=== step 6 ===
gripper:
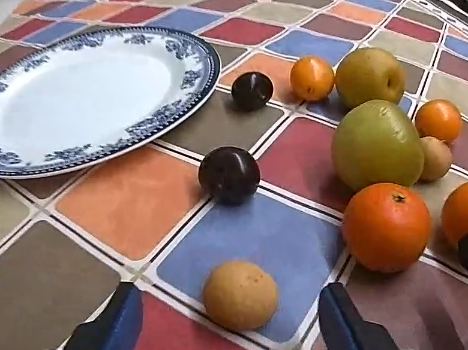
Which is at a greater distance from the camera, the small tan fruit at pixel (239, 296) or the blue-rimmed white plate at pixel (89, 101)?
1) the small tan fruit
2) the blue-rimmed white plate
2

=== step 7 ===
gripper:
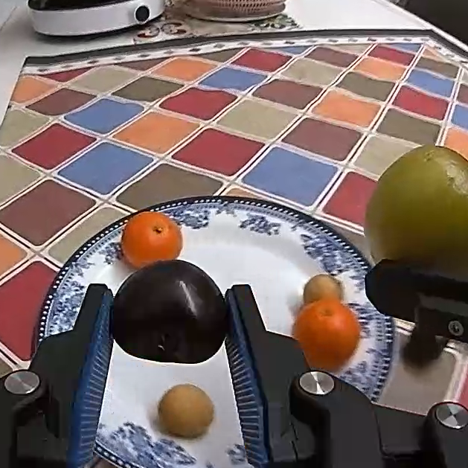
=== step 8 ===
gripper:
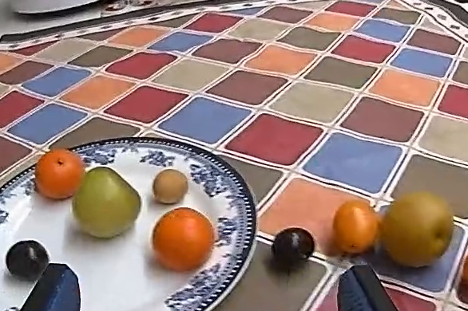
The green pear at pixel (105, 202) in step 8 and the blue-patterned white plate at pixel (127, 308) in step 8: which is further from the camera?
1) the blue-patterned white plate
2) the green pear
2

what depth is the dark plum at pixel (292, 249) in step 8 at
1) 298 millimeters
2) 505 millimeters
1

